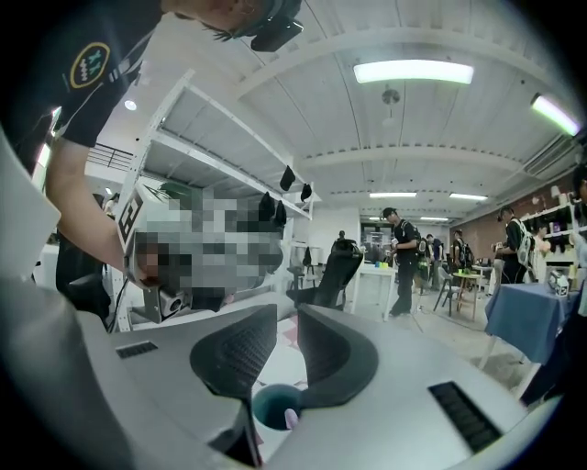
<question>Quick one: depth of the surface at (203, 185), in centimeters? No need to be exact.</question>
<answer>113</answer>
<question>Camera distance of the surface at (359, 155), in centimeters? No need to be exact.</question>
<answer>223</answer>
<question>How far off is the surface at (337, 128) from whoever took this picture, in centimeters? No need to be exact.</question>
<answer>185</answer>
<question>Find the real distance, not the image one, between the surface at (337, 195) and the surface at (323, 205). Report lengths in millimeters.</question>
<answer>693</answer>
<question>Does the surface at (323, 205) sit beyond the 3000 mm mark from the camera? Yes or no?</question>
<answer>Yes.</answer>
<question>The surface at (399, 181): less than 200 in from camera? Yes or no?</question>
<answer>Yes.</answer>
